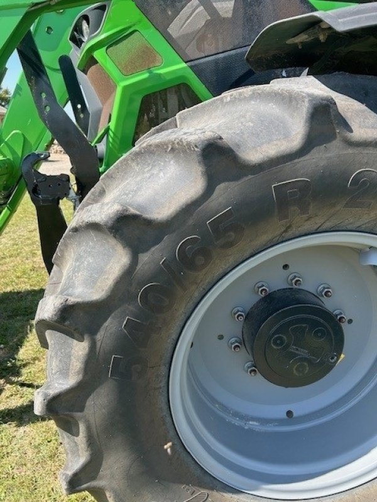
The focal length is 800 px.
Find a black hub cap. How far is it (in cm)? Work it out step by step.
Location: (293, 338)
Edge pixels: (254, 305), (330, 369)
Size in the image = √((330 − 254)² + (369 − 305)²) = 99 px
Real size ≈ 27.0 cm
Depth = focal length × real size / size in the image = 800 × 27.0 / 99 = 218.2 cm
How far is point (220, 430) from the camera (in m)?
2.234
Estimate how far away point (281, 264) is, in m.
2.194
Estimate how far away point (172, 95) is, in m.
2.526
